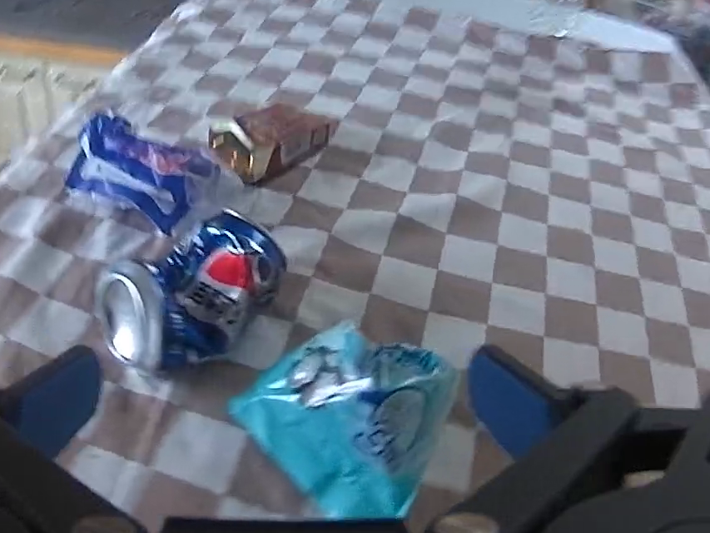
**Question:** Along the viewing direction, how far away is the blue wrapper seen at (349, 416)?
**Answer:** About 26.0 centimeters.

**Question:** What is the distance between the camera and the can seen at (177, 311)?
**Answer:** About 29.9 centimeters.

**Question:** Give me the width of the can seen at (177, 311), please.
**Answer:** About 10.6 centimeters.

